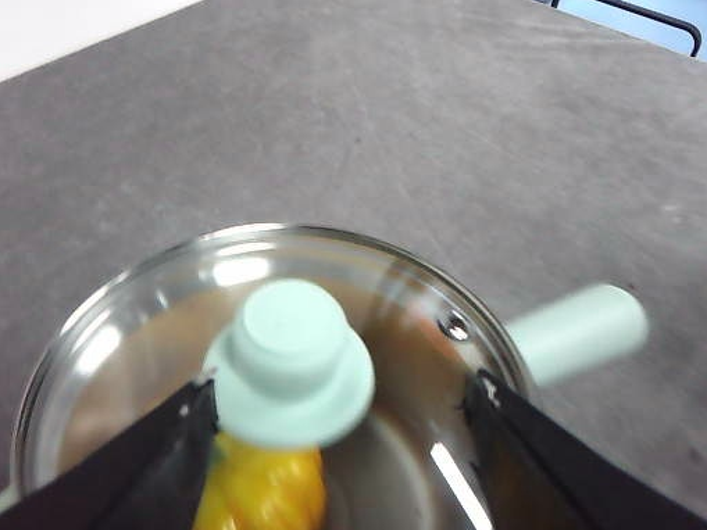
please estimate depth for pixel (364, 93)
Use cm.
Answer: 60.0 cm
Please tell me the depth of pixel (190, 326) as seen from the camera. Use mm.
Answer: 238 mm
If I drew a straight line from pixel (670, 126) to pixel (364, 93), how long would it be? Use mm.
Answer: 290 mm
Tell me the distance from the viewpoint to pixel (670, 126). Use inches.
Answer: 23.6 in
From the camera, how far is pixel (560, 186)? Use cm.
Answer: 52.5 cm
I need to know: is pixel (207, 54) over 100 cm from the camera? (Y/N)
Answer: N
